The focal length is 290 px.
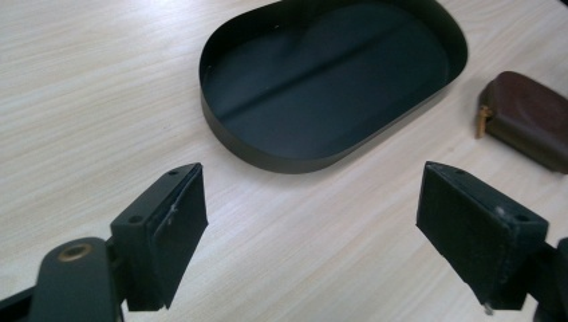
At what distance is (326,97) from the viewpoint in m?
0.28

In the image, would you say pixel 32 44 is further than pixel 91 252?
Yes

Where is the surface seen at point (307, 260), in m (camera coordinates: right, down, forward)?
(0.017, 0.072, 0.210)

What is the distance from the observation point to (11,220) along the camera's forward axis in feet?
0.60

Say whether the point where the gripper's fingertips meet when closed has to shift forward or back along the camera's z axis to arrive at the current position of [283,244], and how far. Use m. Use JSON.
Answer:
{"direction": "forward", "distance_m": 0.098}

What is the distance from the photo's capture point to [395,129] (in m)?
0.28

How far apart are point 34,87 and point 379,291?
0.30 metres

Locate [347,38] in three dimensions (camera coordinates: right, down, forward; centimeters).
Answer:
(6.8, -13.3, 31.3)

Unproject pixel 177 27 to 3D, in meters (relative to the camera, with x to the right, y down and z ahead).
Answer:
(-0.102, -0.127, 0.275)

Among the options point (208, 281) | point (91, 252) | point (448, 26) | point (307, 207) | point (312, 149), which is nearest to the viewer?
point (91, 252)

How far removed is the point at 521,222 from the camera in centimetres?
6.3

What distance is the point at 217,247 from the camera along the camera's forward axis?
0.20 meters

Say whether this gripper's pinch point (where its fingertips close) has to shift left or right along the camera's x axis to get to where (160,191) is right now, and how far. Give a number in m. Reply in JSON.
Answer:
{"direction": "left", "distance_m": 0.043}

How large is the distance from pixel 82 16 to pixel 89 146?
0.13 metres

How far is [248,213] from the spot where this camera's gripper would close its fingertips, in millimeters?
113

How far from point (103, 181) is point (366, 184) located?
201 mm

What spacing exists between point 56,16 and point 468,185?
13.09 inches

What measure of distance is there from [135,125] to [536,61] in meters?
0.48

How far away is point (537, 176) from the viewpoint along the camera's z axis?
291 millimetres

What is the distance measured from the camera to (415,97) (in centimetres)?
29.9

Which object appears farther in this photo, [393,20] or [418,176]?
[393,20]

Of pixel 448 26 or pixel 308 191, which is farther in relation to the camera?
pixel 448 26

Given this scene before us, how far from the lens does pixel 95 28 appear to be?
0.840ft

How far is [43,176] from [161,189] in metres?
0.18

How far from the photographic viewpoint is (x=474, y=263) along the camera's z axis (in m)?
0.07

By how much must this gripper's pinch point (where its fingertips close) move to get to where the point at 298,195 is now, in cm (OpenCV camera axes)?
(0.1, 1.9, 11.6)

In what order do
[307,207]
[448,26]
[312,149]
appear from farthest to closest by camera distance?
[448,26], [312,149], [307,207]
